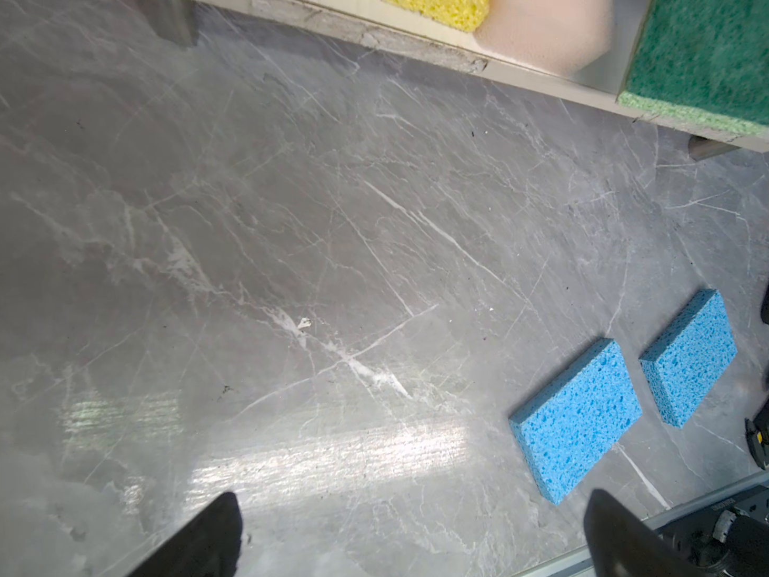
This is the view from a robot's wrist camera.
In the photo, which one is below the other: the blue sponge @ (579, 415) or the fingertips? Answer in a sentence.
The fingertips appear below the blue sponge @ (579, 415) in the photo.
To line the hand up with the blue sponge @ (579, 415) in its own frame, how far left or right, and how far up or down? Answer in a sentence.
The in-plane displacement from the gripper axis to the blue sponge @ (579, 415) amounts to 13.4 cm right and 11.3 cm down.
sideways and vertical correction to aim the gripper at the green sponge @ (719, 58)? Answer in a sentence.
To aim the arm at the green sponge @ (719, 58), jog it 13.7 cm right and 11.1 cm up.
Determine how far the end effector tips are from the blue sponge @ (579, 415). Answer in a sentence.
The distance separating the blue sponge @ (579, 415) from the fingertips is 23.5 cm.
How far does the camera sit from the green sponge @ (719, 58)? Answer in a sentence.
The green sponge @ (719, 58) has a depth from the camera of 15.9 cm.
